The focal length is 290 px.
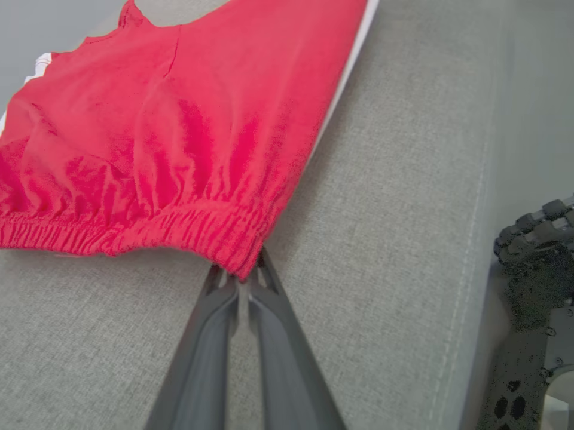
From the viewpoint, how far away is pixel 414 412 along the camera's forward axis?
0.125 metres

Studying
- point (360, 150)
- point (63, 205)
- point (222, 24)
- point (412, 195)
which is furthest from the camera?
point (222, 24)

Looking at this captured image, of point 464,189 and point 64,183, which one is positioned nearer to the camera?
point 64,183

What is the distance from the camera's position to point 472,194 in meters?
0.185

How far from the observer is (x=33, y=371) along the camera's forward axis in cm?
12.5

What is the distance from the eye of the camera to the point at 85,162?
163 millimetres

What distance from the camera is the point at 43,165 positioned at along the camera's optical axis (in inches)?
6.20

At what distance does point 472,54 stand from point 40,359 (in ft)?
1.214

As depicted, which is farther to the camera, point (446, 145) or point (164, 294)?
point (446, 145)

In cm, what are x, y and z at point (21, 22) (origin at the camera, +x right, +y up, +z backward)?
(-50.9, 37.5, -49.8)

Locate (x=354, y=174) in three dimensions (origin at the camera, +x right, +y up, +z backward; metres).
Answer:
(0.042, 0.025, -0.194)

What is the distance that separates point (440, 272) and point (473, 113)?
0.130 meters

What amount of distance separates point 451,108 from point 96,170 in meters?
0.242

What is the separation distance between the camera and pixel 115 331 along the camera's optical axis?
0.137m

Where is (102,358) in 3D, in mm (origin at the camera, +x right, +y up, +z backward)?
(-90, -71, -130)

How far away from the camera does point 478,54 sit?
0.857 ft

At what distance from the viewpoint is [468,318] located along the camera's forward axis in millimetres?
149

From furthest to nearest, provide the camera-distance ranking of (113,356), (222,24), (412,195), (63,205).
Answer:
(222,24) > (412,195) > (63,205) > (113,356)

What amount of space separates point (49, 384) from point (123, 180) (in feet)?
0.368

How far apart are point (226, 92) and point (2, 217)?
6.10 inches

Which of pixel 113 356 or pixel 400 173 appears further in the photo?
pixel 400 173

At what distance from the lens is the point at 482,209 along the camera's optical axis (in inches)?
7.09

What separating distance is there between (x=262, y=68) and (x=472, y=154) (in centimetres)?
14.9
